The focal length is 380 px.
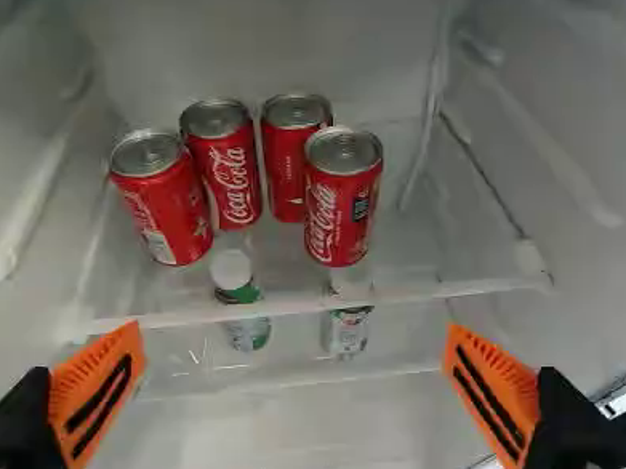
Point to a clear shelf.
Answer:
(415, 285)

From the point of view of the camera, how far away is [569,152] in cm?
28.8

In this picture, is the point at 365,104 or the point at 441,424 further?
the point at 441,424

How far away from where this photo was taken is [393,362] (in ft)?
1.490

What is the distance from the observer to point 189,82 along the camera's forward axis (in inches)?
16.86

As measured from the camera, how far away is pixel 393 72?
17.73 inches

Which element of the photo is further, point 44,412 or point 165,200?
point 165,200

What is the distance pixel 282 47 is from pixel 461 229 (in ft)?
0.927

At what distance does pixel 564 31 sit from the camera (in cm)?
28.3

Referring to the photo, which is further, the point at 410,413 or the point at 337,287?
the point at 410,413

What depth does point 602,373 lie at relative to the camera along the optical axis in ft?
0.909

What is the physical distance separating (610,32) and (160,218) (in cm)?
31.7

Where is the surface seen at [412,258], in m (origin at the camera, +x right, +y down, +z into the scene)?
(0.136, 0.035, 0.535)

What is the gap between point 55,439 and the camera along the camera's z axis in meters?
0.108

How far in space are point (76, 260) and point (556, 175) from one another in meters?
0.392

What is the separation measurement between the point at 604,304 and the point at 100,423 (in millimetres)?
311

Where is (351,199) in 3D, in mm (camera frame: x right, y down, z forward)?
(26, -23, 267)

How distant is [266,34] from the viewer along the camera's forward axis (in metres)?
0.406
